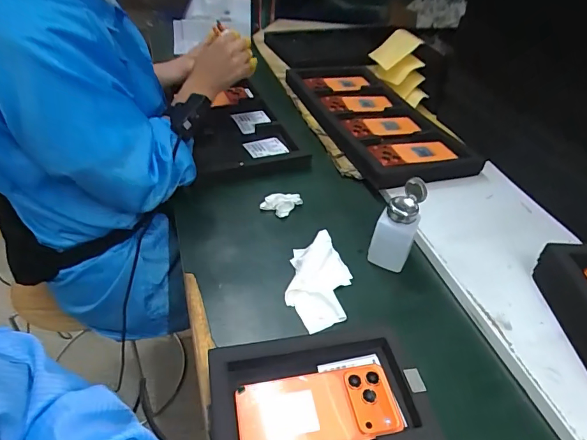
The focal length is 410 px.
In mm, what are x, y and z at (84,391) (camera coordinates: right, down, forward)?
(-158, 130, 310)

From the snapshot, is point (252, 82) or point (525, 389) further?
point (252, 82)

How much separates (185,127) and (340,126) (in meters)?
0.348

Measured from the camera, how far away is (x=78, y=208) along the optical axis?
592 mm

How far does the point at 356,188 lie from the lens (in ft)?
2.397

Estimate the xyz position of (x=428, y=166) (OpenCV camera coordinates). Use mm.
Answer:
(237, -94, 719)

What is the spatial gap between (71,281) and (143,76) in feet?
1.211

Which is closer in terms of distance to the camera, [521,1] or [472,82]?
[521,1]

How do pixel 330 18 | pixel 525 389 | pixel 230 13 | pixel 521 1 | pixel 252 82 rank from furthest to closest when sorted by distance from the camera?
pixel 330 18 → pixel 230 13 → pixel 252 82 → pixel 521 1 → pixel 525 389

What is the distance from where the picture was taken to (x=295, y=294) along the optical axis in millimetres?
537

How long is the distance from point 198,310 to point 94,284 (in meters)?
0.289

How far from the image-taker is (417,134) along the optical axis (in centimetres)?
82.2

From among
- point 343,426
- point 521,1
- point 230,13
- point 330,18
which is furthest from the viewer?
point 330,18

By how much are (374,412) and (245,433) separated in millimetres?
132

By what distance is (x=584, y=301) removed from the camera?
0.487m

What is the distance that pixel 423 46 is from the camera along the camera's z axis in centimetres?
92.6

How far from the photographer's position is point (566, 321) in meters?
0.496

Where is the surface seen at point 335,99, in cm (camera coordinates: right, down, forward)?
(9.2, -26.5, 90.3)

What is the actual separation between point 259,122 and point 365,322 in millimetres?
487

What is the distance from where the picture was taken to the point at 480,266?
0.586 meters

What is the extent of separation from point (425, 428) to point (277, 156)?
486 mm

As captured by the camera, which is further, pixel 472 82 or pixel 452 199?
pixel 472 82

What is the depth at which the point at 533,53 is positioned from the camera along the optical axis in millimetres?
767
